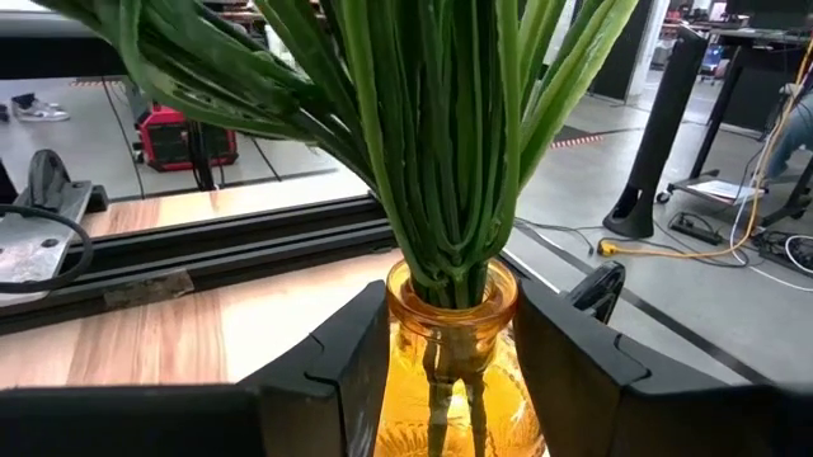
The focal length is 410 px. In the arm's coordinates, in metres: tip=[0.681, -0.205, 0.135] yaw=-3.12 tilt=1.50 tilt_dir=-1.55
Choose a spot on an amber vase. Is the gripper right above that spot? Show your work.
Amber vase: at (451, 333)
Spot straight below the gripper: below the image
Error right in the image ≈ -0.001 m
Error up in the image ≈ -0.019 m (measured in the arm's xy plane; from this camera angle, the point appears above the landing spot)
Image right, in the arm's axes = (cos(yaw), sin(yaw)) = (cos(-3.12), sin(-3.12)) = (-1.000, -0.022)
Image up, in the arm's axes = (-sin(yaw), cos(yaw)) = (0.022, -1.000)
Move = error right * image right + error up * image up = -0.001 * (-1.000, -0.022) + (-0.019) * (0.022, -1.000) = (0.001, 0.019) m
Goal = tip + move = (0.681, -0.205) + (0.001, 0.019) = (0.682, -0.186) m
Distance to move = sqrt(0.001^2 + 0.019^2) = 0.019 m
Lined up (within 0.02 m)? 0.019 < 0.02, so yes
